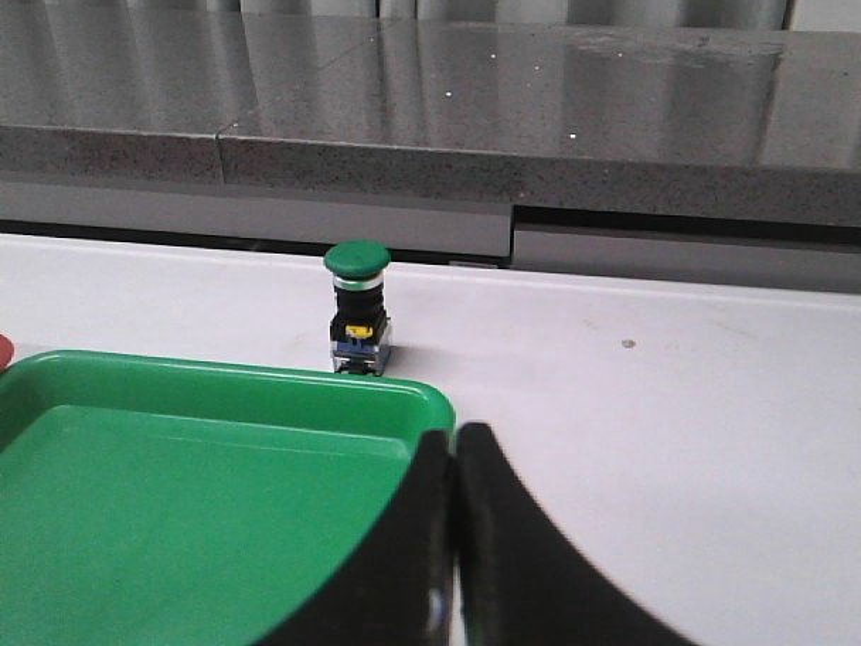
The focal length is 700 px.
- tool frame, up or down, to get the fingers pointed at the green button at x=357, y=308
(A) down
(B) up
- (A)
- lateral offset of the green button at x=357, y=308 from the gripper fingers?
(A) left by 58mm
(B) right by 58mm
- (A)
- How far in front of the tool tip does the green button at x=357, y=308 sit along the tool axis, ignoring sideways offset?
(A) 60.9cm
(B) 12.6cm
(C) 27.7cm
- (C)
